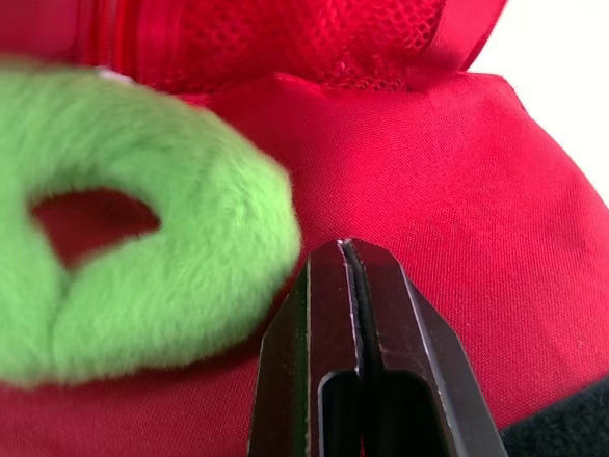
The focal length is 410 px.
From the viewpoint of this photo, the spot at pixel [573, 429] is 3.1 inches away.
From the viewpoint of this photo, the spot at pixel [384, 208] is 4.1 inches away.
From the viewpoint of this photo, the pouch fabric at [466, 169] is 4.7 inches away.
From the viewpoint of this photo, the spot at pixel [148, 293] is 2.7 inches away.
From the viewpoint of this photo, the spot at pixel [462, 328] is 3.6 inches away.
